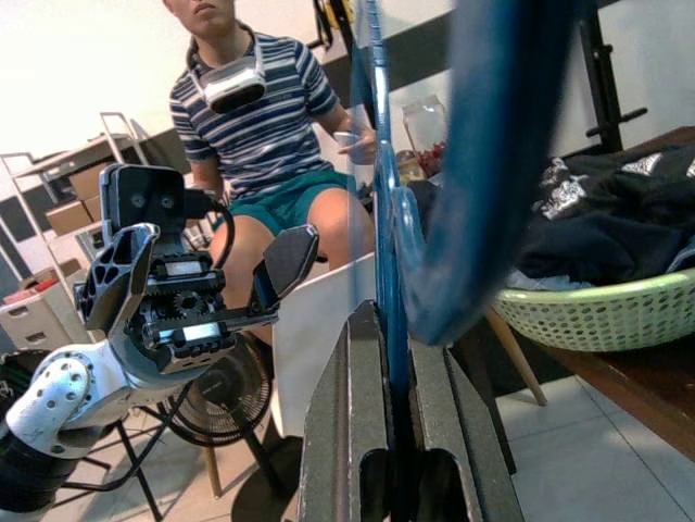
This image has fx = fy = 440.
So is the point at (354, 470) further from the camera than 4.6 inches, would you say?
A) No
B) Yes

A) No

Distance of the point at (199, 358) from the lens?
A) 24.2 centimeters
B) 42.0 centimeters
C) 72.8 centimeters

A) 24.2 centimeters

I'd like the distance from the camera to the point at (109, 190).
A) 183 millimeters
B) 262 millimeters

B) 262 millimeters

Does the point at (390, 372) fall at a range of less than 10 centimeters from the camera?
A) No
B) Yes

B) Yes

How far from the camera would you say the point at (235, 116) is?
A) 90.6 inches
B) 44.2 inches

B) 44.2 inches

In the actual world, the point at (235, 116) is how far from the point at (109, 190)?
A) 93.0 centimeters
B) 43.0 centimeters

A) 93.0 centimeters

